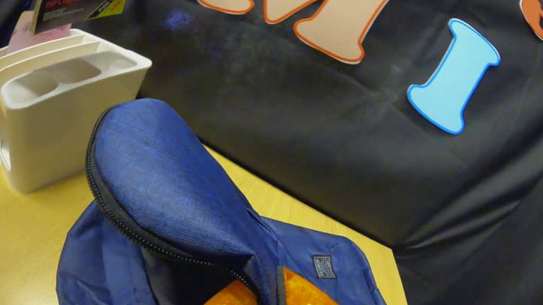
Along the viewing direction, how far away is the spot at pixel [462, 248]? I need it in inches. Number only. 18.1
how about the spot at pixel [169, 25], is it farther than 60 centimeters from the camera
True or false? false
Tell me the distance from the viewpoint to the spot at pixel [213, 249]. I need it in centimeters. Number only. 9.4
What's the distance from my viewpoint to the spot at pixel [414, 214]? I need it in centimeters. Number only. 47.1
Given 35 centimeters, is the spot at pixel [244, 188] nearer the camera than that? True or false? false
